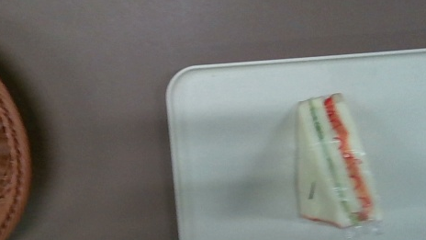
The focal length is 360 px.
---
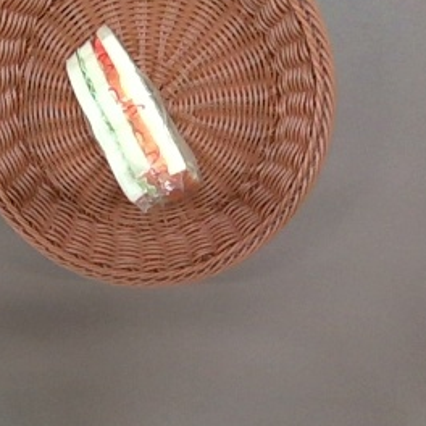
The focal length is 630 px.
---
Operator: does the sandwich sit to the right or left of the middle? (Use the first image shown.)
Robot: Right
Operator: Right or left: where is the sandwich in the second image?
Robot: Left
